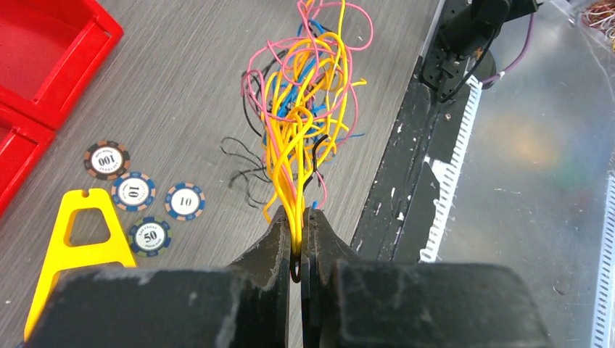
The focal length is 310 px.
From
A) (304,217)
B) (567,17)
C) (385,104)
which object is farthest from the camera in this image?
(567,17)

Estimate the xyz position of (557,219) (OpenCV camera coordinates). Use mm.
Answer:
(427, 76, 530)

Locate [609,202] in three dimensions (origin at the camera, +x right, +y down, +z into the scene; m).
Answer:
(0.573, 0.053, 0.589)

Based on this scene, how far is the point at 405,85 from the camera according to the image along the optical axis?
0.47 m

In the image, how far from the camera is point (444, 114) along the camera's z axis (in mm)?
481

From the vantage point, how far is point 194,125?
0.35m

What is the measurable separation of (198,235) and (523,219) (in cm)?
49.6

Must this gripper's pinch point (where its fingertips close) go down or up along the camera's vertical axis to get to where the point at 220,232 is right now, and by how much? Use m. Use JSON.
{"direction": "down", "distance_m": 0.044}

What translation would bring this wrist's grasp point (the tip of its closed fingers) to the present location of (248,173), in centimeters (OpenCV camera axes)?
(-6.5, -2.0, 21.3)

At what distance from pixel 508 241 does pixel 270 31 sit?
0.47 m

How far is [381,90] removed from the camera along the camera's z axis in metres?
0.45

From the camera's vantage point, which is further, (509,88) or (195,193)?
(509,88)

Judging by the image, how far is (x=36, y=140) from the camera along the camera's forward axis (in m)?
0.27

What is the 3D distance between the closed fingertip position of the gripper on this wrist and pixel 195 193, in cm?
22.1

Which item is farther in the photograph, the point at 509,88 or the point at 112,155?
the point at 509,88

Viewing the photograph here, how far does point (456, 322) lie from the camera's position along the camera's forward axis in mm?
31

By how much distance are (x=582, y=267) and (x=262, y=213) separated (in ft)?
1.84

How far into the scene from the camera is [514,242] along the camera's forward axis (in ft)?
1.59

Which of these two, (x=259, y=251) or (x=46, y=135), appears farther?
(x=46, y=135)

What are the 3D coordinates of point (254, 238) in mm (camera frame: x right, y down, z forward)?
(-59, 72, 353)

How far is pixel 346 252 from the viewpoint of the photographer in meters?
0.09

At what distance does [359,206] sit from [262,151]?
0.469 ft

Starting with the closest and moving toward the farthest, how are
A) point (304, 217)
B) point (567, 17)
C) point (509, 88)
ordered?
point (304, 217)
point (509, 88)
point (567, 17)

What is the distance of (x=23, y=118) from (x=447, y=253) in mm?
494

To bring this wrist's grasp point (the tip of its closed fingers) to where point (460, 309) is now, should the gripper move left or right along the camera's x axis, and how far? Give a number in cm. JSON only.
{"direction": "right", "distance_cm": 1.9}

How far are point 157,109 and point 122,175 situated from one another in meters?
0.08

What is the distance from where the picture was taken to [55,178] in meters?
0.30
